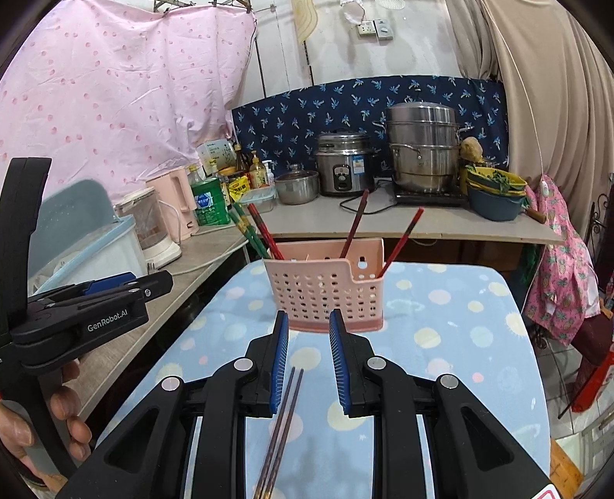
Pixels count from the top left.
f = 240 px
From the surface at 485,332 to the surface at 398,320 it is 0.166 m.
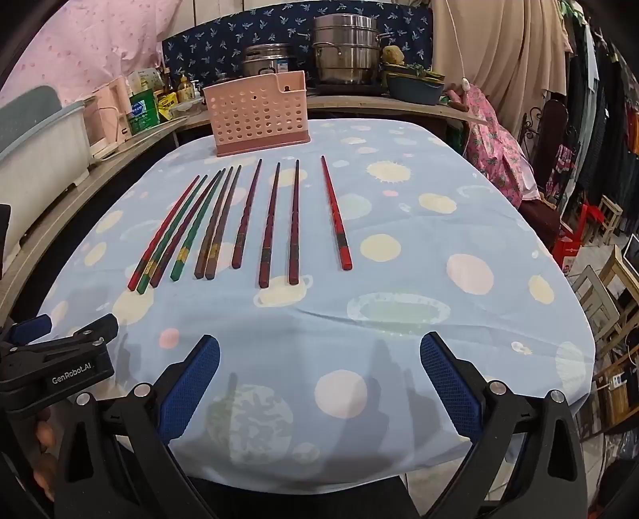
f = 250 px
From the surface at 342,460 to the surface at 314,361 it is 0.063 m.
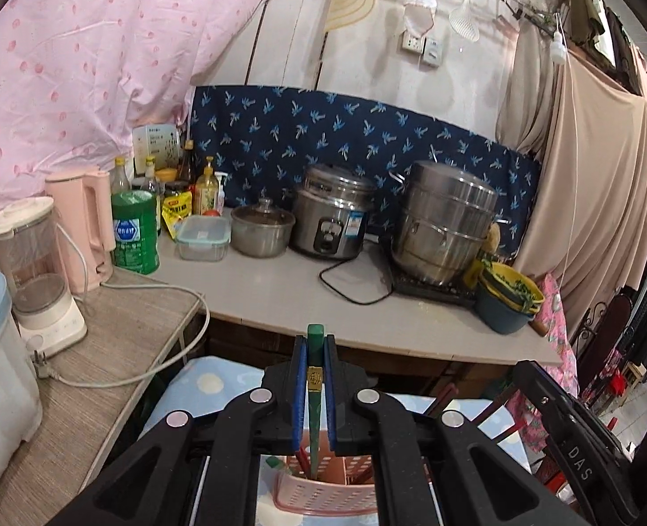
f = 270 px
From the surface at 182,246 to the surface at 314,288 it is 0.363 m.
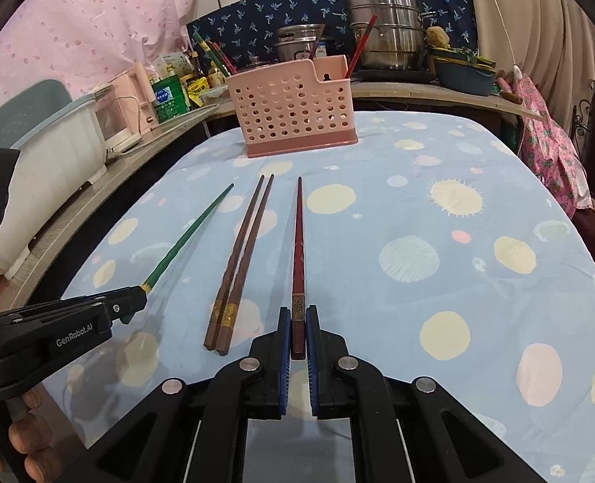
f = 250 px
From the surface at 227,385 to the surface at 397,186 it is 0.256 m.
